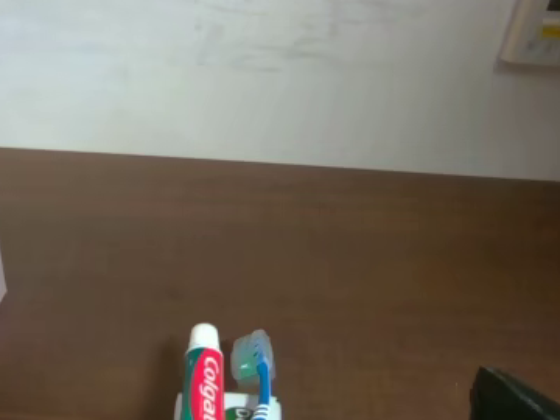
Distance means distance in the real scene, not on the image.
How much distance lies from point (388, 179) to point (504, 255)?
16.8 cm

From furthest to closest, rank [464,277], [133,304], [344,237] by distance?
[344,237], [464,277], [133,304]

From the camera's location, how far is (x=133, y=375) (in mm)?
306

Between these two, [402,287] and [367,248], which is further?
[367,248]

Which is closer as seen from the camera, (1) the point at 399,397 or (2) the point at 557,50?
(1) the point at 399,397

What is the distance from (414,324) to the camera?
1.313ft

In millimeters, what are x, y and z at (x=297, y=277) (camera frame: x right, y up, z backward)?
(13, -57, -430)

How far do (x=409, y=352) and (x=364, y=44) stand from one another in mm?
351

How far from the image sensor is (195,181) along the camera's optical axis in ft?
1.859

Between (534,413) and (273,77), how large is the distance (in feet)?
1.756

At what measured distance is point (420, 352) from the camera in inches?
14.67

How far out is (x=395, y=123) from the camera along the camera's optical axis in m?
0.635

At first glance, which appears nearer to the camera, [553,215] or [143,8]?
[143,8]

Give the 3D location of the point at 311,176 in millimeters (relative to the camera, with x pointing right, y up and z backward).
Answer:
(35, 40, -618)

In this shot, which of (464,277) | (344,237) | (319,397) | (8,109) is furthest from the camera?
(8,109)

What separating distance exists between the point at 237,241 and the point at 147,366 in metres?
0.173

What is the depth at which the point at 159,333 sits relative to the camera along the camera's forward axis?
0.343 m

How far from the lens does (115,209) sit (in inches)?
19.08

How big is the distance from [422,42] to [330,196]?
19.5 cm

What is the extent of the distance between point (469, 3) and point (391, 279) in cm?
31.9

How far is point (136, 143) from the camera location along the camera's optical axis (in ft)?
1.972

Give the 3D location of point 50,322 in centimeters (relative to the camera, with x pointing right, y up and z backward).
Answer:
(-16.1, -8.0, -33.3)

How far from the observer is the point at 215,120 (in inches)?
23.66
